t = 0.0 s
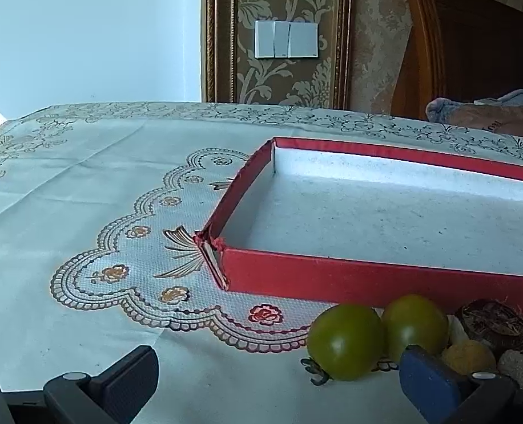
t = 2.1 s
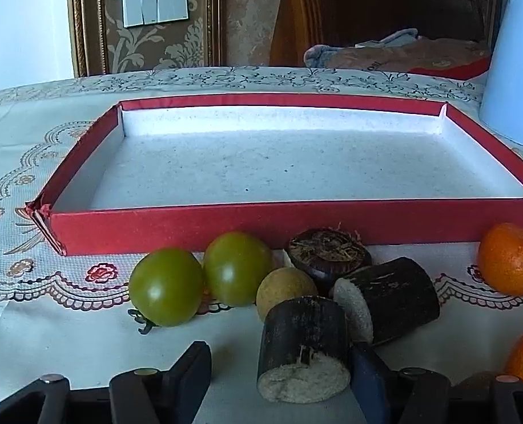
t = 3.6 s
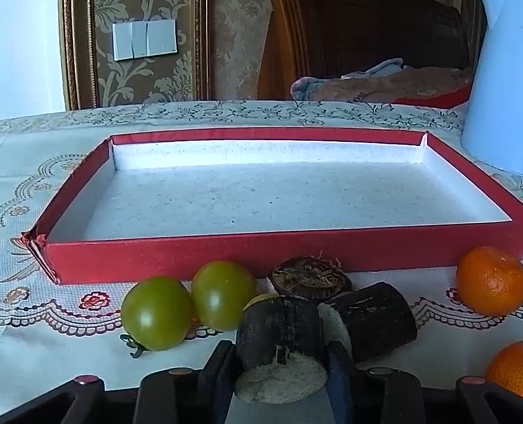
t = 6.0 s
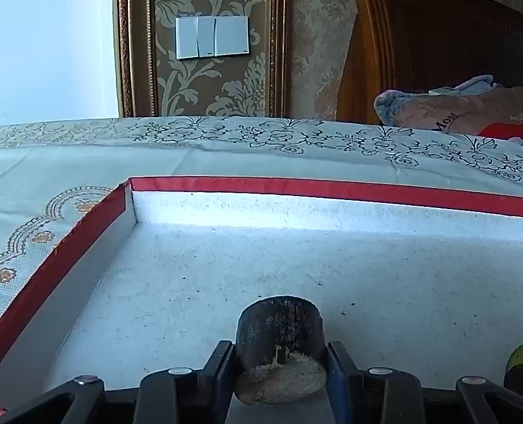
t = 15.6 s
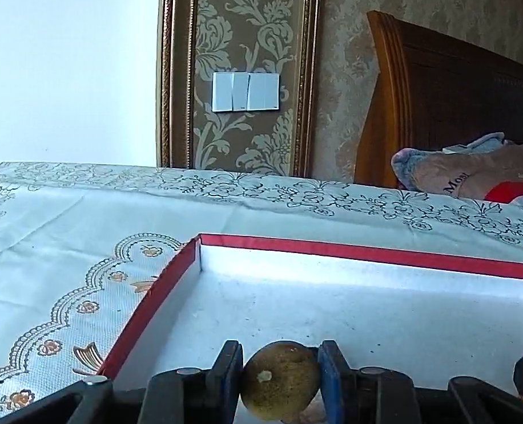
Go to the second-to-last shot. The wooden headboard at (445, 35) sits 1250 millimeters from the camera.
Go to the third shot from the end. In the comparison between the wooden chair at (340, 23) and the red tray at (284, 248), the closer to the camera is the red tray.
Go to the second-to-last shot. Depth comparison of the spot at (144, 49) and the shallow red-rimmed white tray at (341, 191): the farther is the spot at (144, 49).
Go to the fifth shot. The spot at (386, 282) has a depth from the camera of 342 millimeters.
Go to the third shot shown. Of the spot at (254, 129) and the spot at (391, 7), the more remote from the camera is the spot at (391, 7).
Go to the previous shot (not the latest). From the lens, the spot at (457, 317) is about 206 millimeters away.
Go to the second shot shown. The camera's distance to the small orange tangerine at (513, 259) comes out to 190 millimeters.
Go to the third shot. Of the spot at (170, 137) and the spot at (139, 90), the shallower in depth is the spot at (170, 137).
